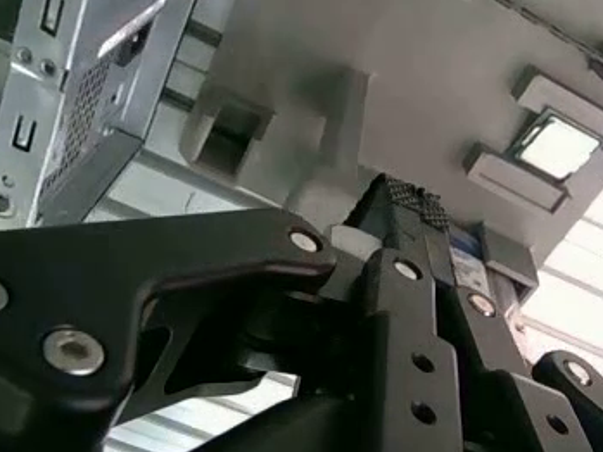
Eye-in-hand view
<question>does the point at <180, 440> sit closer to the lens than the plate at <374, 21> does</question>
<answer>No</answer>
<question>Which object, the point at <256, 90> or the point at <56, 188>, has more distance to the camera?</question>
<answer>The point at <256, 90></answer>
<question>Do you think the point at <73, 306> or the point at <130, 168> is closer to the camera?</question>
<answer>The point at <73, 306></answer>
<question>What's the camera's distance to the point at <353, 268>?</question>
<answer>12.4 cm</answer>
